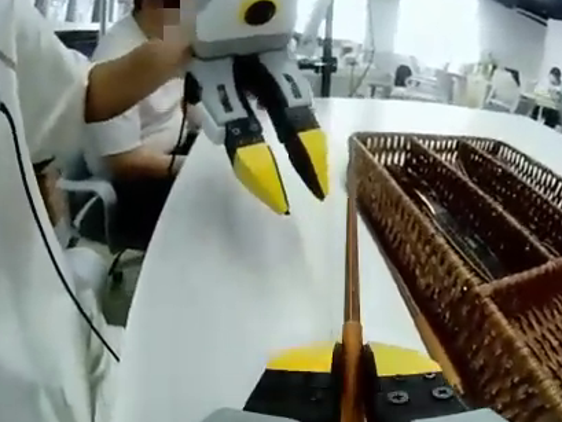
Measured from the camera, the closer of the wicker basket near 443,283 and pixel 531,112 is the wicker basket near 443,283.
Pixel 282,123 appears at a camera distance of 21 centimetres.
In this photo, of pixel 275,180 and pixel 514,407, the more distant one is pixel 275,180.
Pixel 180,175 appears at a camera distance of 38 centimetres.
Pixel 356,407 lies at roughly 9 centimetres from the camera.
Measured in 3D, the distance from pixel 180,175 to the wicker basket near 443,283 is 34 centimetres.
From the lens, pixel 558,355 is about 11 centimetres away.
